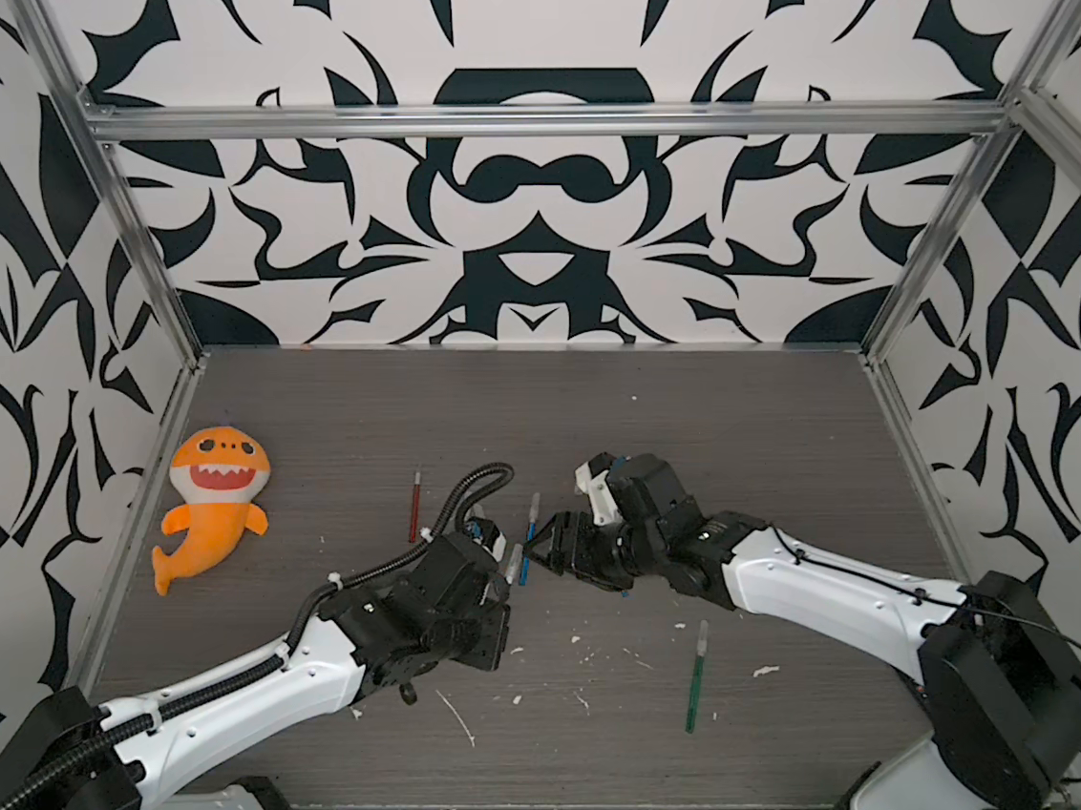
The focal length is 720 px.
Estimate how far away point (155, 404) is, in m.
1.181
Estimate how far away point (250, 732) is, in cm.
49.2
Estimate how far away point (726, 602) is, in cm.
63.7
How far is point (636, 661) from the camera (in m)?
0.899
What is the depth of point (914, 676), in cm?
49.6
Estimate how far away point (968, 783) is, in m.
0.483
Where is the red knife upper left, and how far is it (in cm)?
(413, 509), 102.4 cm
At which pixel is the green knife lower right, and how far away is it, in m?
(699, 660), 0.888 m
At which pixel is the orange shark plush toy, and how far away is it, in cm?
(218, 473), 97.1 cm
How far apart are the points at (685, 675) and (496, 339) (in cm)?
64.0
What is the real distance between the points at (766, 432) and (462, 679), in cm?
59.8
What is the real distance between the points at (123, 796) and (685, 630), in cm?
68.4
